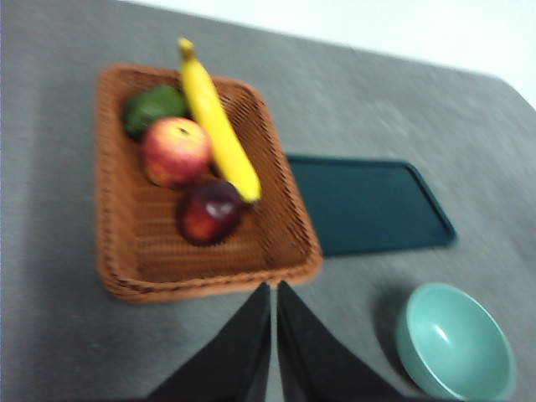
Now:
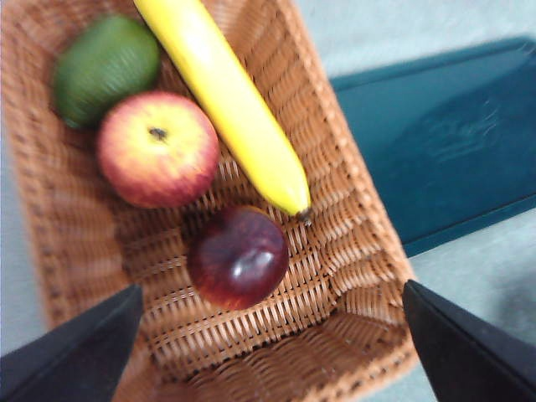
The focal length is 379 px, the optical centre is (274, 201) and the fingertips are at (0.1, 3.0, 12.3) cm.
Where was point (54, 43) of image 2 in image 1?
[129, 92]
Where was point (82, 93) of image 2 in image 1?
[142, 113]
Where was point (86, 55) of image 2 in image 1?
[148, 97]
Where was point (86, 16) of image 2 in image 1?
[149, 86]
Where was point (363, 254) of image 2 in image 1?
[287, 228]
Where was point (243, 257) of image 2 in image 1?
[216, 202]
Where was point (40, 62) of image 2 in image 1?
[120, 97]
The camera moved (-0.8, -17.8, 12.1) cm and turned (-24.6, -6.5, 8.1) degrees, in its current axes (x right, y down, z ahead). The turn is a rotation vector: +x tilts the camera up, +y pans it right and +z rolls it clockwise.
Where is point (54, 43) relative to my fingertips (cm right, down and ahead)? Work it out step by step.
In image 1: (129, 92)
Lens distortion: small
With the camera's turn undone = (129, 92) rotated by (24.6, 6.5, -8.1) degrees = (119, -87)
Parallax in y = -87 - 43 = -130 px
Pixels from centre = -87 - 201 = -288 px
Depth = (focal length · move down - pixels from centre · move ahead) / parallax = (379 · (-17.8) - (-288) · 12.1) / (-130) = (-6746.2 - (-3484.8)) / (-130) = -3261.4 / (-130) = 25.1 cm
Right of the camera ≈ -14.4 cm
Down from the camera ≈ -10.4 cm
Offset = (right, down, depth) - fingertips = (-14.4, -10.4, 25.1) - (0.1, 3.0, 12.3) = (-14.5, -13.4, 12.8) cm
Would closing now pinch that exact spot? no
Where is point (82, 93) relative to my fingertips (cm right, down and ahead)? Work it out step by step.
In image 1: (142, 113)
Lens distortion: small
With the camera's turn undone = (142, 113) rotated by (24.6, 6.5, -8.1) degrees = (141, -61)
Parallax in y = -61 - 93 = -154 px
Pixels from centre = -61 - 201 = -262 px
Depth = (focal length · move down - pixels from centre · move ahead) / parallax = (379 · (-17.8) - (-262) · 12.1) / (-154) = (-6746.2 - (-3170.2)) / (-154) = -3576 / (-154) = 23.2 cm
Right of the camera ≈ -11.6 cm
Down from the camera ≈ -6.6 cm
Offset = (right, down, depth) - fingertips = (-11.6, -6.6, 23.2) - (0.1, 3.0, 12.3) = (-11.7, -9.6, 10.9) cm
Would closing now pinch that exact spot? no
